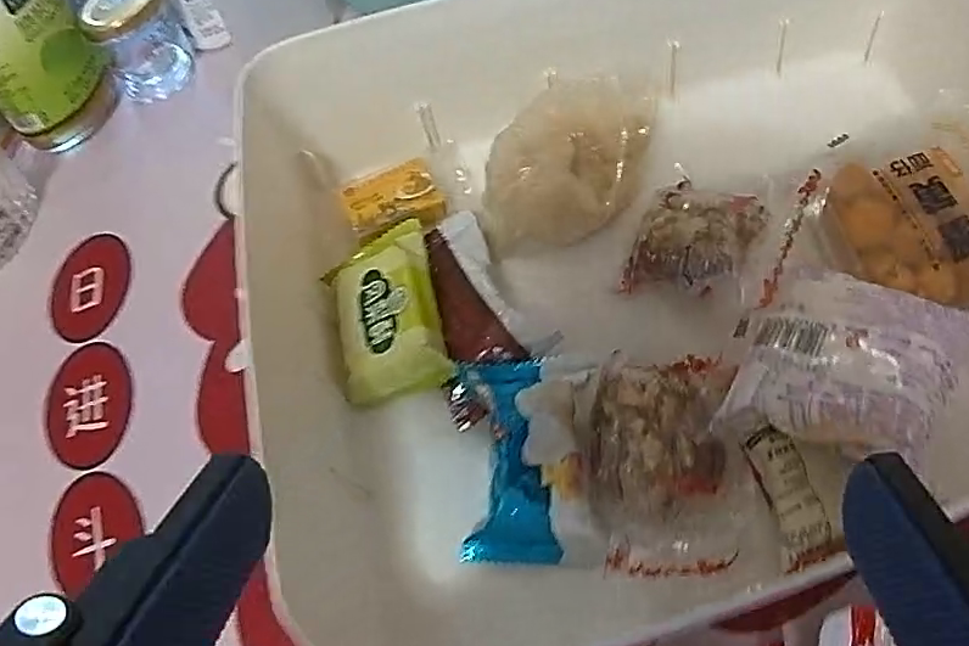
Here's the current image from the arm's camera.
If the camera image were flipped horizontally, on which side of the green packet at pixel (385, 327) would the orange biscuit packet at pixel (919, 230) appear, left or right?
(A) right (B) left
=> (B)
Wedging a spacer between the green-labelled bottle at pixel (6, 17) and the green packet at pixel (385, 327), should it be placed just right or left of the green-labelled bottle at pixel (6, 17) in the image?
(A) right (B) left
=> (A)
With left and right reversed by mistake, which of the nut-bar packet at pixel (651, 442) or the green-labelled bottle at pixel (6, 17) would be picked as 'the one on the left'?
(A) the nut-bar packet (B) the green-labelled bottle
=> (A)
